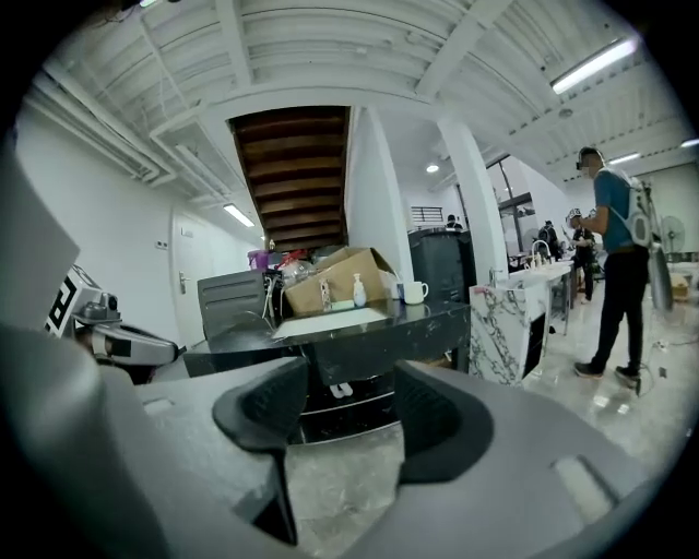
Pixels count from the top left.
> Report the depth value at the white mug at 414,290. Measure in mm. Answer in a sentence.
Its depth is about 702 millimetres.
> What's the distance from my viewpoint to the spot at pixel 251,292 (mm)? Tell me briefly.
Looks like 945 millimetres.
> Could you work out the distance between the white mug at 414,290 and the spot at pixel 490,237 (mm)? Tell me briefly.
About 1130 millimetres, straight-line.
